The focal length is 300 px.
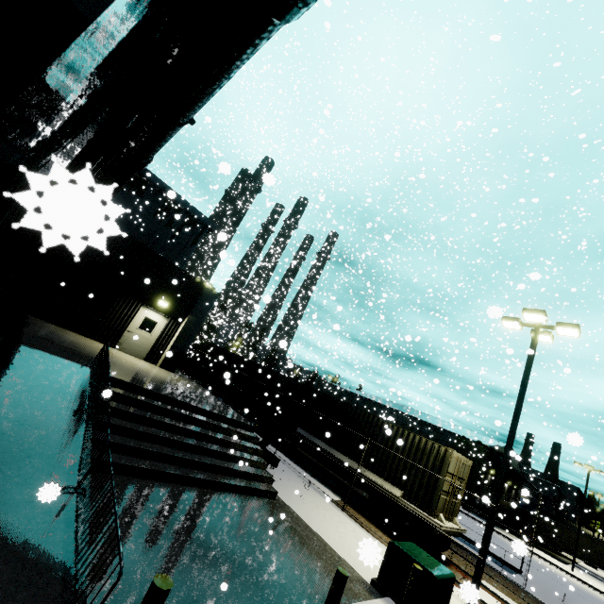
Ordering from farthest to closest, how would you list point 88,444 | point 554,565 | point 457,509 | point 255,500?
point 554,565 > point 457,509 > point 255,500 > point 88,444

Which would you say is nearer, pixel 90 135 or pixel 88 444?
pixel 88 444

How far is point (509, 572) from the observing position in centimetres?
1834

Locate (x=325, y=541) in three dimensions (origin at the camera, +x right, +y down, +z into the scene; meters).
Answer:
(0.69, 7.14, 9.01)

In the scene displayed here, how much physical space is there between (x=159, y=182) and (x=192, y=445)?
1087 inches

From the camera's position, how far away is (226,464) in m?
9.66

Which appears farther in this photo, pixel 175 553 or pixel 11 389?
pixel 11 389

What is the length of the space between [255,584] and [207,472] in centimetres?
391

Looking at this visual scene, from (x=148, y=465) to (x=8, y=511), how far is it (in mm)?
3787

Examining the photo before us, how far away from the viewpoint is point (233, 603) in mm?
4938

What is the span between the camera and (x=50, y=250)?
12852mm

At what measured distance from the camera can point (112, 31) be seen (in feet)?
8.43

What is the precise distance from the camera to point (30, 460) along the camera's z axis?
194 inches

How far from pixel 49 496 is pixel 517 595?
706 inches

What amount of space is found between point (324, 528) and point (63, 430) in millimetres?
8559

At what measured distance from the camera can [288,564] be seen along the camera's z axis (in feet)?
22.3

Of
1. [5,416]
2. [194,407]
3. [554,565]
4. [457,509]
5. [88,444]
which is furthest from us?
[554,565]

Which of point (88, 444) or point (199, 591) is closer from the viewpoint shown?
point (199, 591)

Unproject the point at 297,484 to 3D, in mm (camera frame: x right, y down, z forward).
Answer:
(-191, 8229, 13609)

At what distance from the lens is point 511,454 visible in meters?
6.39

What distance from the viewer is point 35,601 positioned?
3414mm

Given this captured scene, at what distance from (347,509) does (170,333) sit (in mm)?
12137

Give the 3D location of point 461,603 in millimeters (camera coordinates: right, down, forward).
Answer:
(4867, 9173, 9188)
